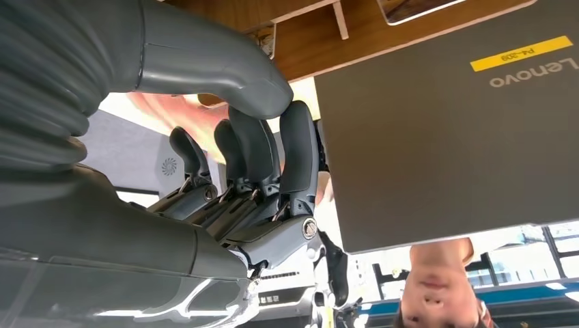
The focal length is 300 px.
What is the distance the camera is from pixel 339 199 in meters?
0.248
